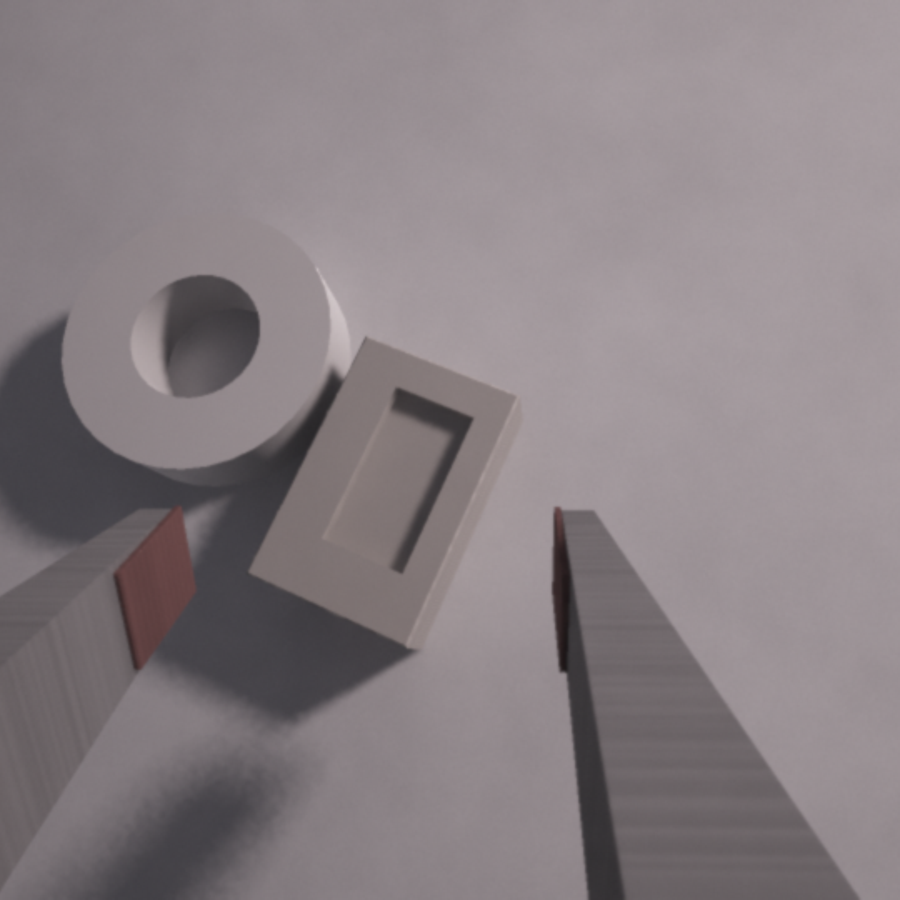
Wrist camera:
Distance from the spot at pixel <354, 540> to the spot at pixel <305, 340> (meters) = 0.049
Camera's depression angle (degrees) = 73
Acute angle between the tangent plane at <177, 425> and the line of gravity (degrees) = 90
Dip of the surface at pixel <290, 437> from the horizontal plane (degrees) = 90
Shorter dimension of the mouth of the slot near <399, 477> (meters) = 0.020
